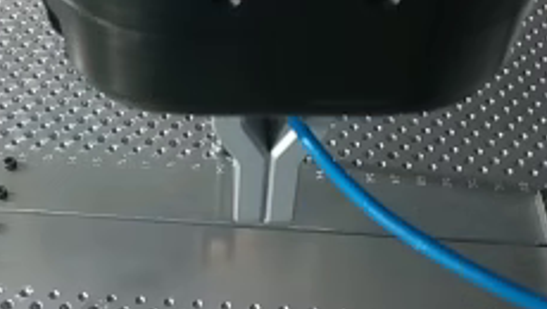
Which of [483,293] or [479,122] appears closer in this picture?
[483,293]

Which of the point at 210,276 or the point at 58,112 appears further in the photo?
the point at 58,112

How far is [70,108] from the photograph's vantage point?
60.8 centimetres

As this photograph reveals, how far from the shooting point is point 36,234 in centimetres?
52.0

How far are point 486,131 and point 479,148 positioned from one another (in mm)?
22

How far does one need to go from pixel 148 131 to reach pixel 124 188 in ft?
0.209

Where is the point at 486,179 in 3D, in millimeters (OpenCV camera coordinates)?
(168, 20, 593)

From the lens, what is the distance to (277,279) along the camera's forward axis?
513 millimetres

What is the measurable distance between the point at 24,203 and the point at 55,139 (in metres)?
0.069

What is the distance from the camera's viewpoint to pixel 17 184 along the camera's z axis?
21.59 inches

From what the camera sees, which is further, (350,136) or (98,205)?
(350,136)

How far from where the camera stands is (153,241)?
525 millimetres

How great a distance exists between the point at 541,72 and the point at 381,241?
255mm

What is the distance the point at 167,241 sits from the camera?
52.6cm

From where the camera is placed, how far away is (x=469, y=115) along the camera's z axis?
2.101 feet

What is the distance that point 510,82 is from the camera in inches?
26.49

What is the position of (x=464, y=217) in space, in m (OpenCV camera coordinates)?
(0.145, 0.048, 0.565)
